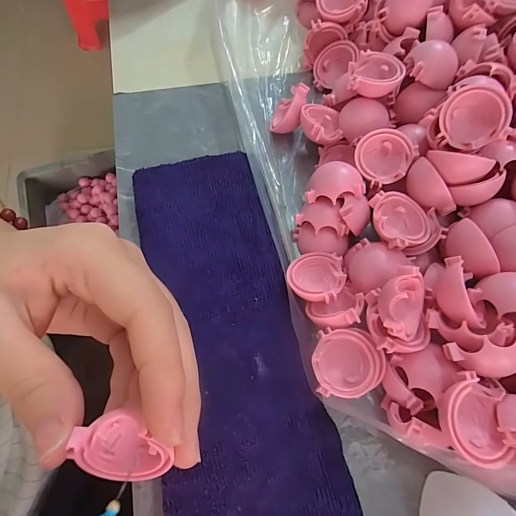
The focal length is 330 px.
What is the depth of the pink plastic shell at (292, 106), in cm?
20.4
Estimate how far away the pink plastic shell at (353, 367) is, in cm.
15.7
